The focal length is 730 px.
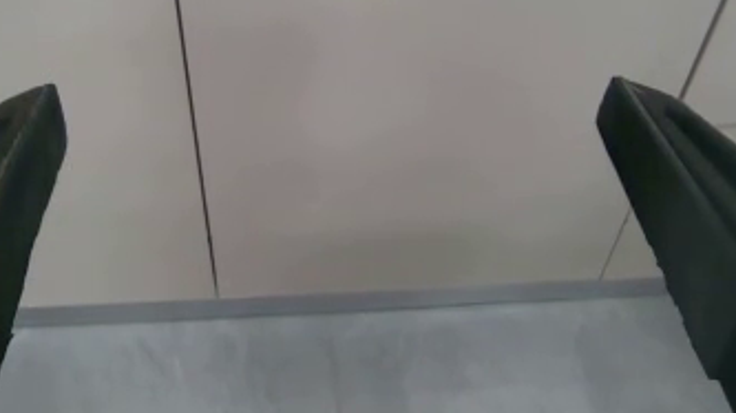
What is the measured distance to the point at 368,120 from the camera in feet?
1.923

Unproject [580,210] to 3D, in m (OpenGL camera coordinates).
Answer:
(0.198, -0.003, -0.714)

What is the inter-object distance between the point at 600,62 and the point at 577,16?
5.3 centimetres

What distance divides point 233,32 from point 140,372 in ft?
1.407

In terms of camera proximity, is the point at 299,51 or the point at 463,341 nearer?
the point at 299,51

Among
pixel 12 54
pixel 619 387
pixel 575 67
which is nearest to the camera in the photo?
pixel 12 54

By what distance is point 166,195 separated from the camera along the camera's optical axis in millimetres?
615

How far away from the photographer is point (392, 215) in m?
0.677

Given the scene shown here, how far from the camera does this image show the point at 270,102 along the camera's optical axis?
21.92 inches

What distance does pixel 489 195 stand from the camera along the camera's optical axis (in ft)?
2.225

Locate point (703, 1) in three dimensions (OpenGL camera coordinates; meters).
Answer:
(0.246, 0.153, -0.549)

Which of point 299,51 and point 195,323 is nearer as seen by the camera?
point 299,51

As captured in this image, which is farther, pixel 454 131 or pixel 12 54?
pixel 454 131

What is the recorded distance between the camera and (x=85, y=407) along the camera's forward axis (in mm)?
735

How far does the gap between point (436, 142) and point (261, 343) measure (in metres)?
0.330

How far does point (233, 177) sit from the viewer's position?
61.1cm

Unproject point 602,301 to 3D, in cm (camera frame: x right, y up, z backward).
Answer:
(27.2, -11.0, -90.0)

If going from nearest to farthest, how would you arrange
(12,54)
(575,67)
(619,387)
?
(12,54), (575,67), (619,387)

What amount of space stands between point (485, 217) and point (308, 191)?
0.573 feet

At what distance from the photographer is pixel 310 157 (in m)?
0.608

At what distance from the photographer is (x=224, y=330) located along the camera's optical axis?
0.811 m

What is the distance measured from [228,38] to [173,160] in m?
0.130

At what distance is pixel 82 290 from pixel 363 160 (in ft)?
1.022
